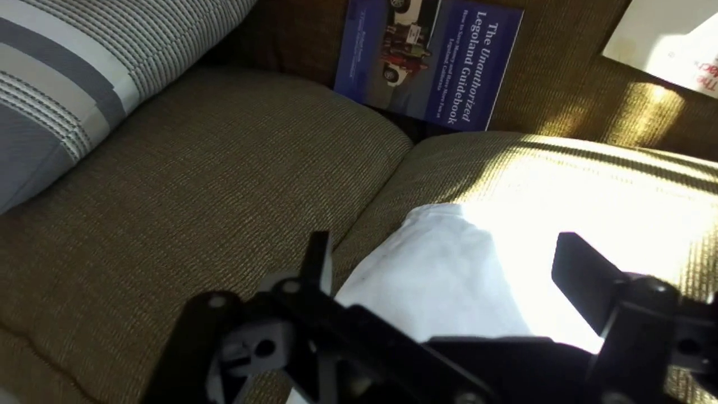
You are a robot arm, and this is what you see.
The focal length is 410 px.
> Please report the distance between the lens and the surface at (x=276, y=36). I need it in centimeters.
63.8
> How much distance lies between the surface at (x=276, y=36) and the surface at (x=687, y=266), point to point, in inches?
23.1
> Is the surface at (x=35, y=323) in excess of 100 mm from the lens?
Yep.
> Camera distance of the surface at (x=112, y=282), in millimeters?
328
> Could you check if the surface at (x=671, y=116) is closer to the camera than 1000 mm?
Yep.
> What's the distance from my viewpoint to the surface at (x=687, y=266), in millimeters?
277
